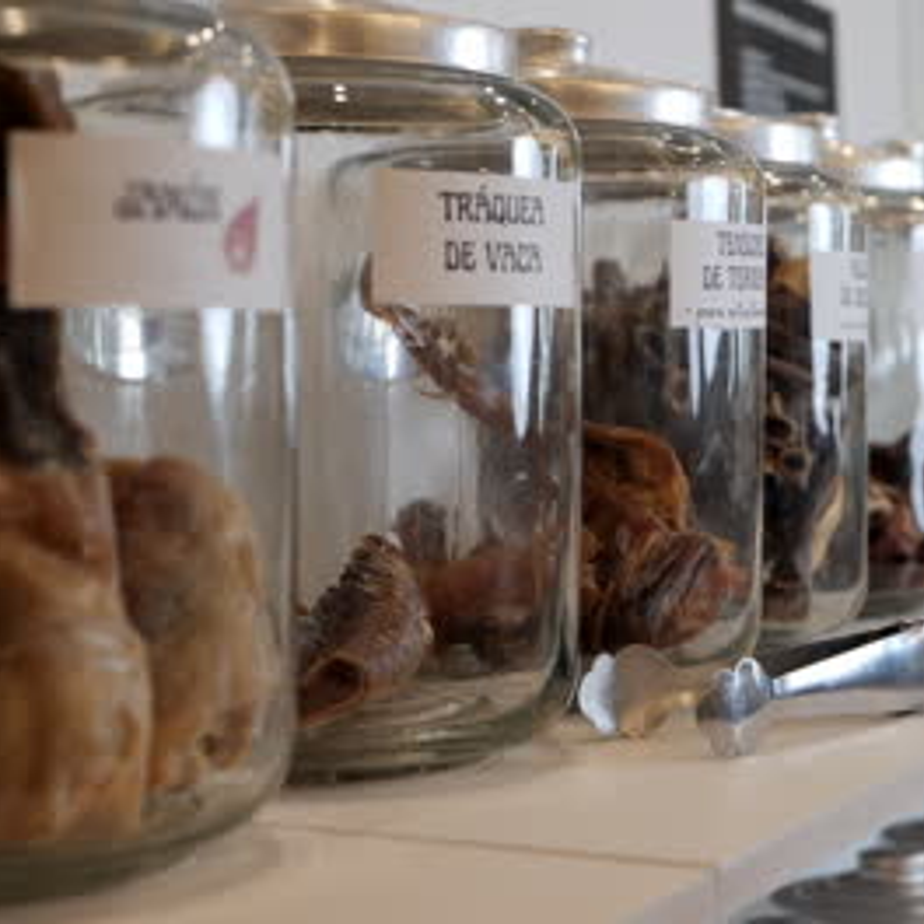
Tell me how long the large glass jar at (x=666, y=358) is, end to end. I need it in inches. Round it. Maybe 9 inches.
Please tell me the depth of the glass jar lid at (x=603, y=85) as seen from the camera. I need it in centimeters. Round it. 121 centimeters, roughly.
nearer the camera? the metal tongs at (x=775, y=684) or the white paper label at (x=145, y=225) The white paper label is closer.
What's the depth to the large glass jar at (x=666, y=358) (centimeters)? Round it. Its depth is about 122 centimeters.
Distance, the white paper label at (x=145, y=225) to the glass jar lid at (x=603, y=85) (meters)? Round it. Straight line: 0.34 meters.
